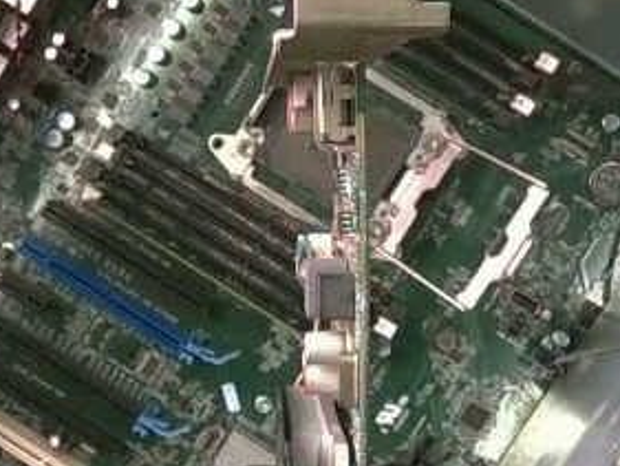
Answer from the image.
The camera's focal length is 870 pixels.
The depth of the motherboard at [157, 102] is three hundred ninety-nine millimetres.
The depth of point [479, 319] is four hundred four millimetres.
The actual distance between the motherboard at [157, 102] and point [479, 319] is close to one hundred seventy-nine millimetres.
